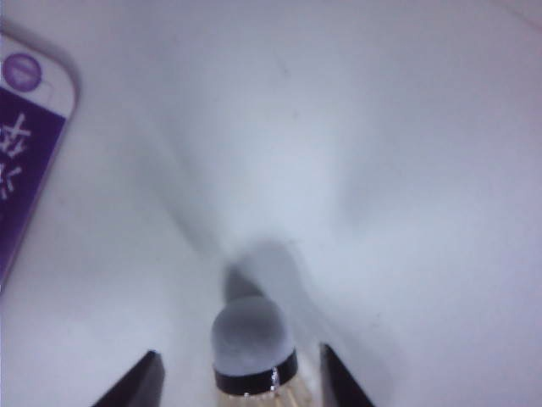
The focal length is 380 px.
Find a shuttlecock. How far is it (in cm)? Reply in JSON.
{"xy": [257, 375], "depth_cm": 11.2}
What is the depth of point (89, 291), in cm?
13.2
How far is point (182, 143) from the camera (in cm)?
11.9
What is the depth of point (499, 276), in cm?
13.5
